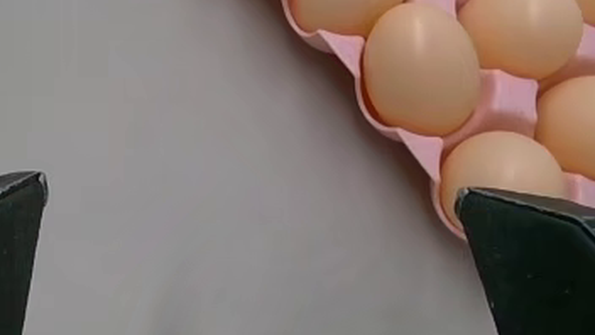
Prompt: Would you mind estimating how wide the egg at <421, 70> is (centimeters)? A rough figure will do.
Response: 4 cm

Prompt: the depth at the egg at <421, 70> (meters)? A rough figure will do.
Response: 0.22 m

